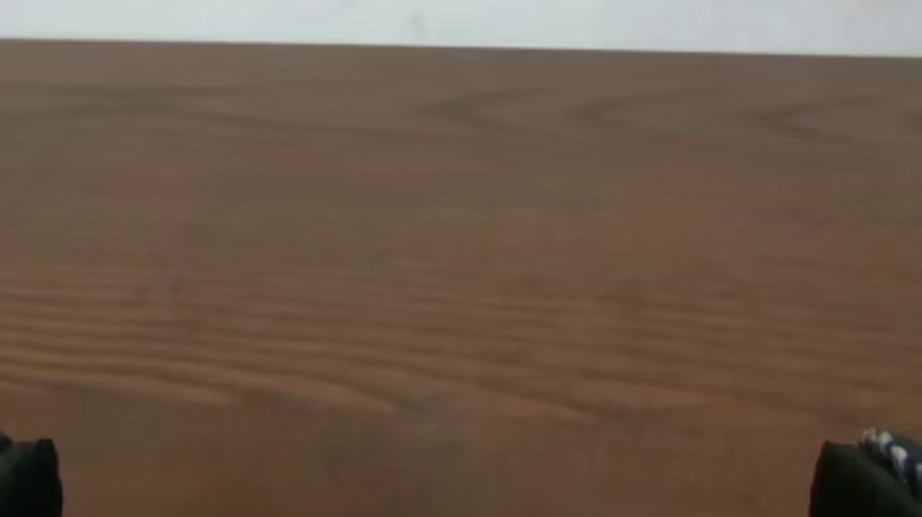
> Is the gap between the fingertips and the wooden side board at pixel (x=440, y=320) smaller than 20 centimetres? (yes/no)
no
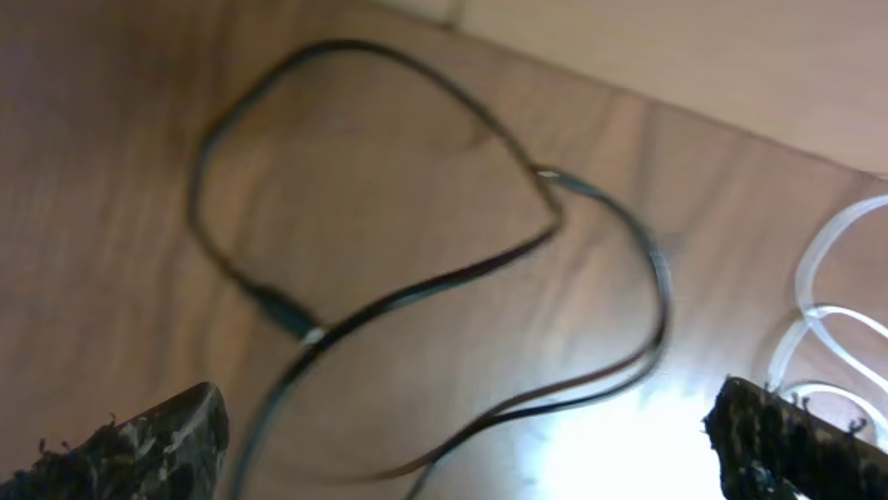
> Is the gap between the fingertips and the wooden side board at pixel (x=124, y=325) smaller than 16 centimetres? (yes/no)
no
